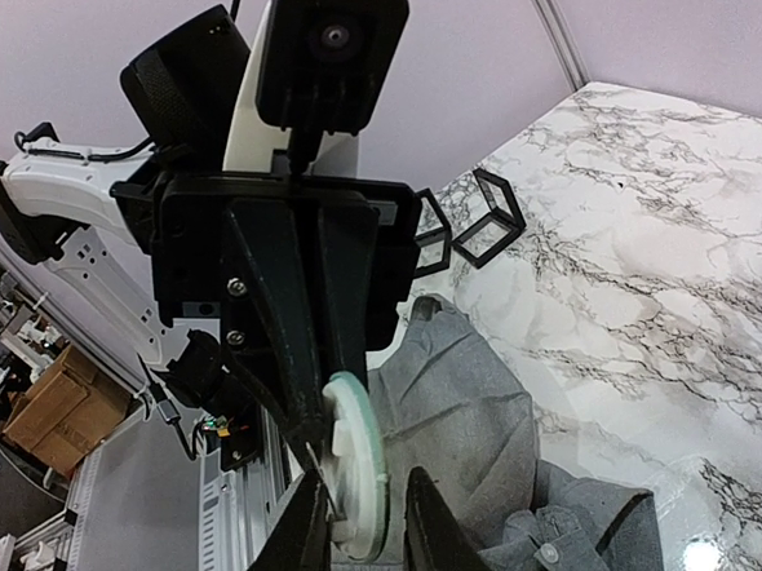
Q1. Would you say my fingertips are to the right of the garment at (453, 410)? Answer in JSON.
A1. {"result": false}

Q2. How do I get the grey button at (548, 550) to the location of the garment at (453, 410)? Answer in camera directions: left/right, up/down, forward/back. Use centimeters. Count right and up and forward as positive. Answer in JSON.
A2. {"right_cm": -2.3, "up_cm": 3.1, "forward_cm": 14.1}

